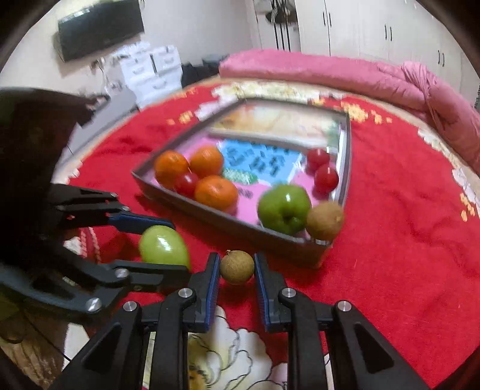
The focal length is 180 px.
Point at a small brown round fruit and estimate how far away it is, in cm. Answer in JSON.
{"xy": [237, 267], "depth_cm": 10.6}
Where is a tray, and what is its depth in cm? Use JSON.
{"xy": [228, 219], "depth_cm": 13.5}
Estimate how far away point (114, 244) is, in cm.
17.0
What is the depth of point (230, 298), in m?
0.128
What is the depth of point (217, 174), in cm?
20.1
